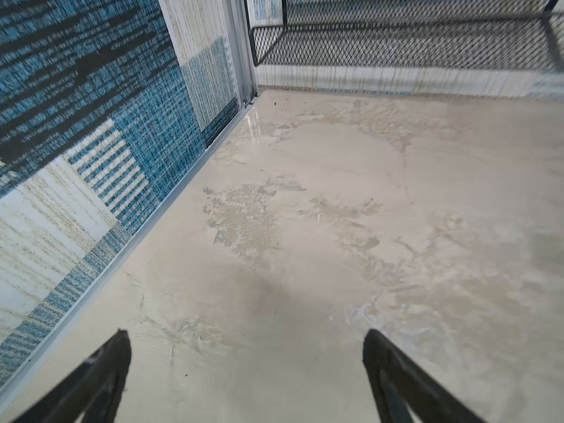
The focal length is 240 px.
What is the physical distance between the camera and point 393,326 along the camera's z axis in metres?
0.203

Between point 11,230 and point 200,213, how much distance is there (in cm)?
18.6

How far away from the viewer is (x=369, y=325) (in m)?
0.204

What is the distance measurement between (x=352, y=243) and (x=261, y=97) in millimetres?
330

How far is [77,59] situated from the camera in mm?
213

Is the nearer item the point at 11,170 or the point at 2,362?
the point at 11,170

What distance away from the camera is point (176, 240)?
0.263 metres

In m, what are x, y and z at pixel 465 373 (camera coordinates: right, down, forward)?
(0.121, 0.102, 0.185)

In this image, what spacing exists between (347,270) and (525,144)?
262mm

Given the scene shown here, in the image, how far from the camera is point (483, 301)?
0.213 meters

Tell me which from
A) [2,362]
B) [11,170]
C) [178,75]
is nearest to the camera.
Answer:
[11,170]

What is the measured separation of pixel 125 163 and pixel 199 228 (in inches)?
5.49

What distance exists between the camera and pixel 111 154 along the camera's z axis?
27.1cm

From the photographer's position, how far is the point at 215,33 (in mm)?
392

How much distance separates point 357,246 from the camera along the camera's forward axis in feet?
0.810

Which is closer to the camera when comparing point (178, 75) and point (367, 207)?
point (367, 207)

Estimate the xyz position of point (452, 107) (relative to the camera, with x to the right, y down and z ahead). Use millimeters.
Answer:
(237, -139, 375)

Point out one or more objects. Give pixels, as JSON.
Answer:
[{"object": "black mesh shelf", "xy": [397, 40]}]
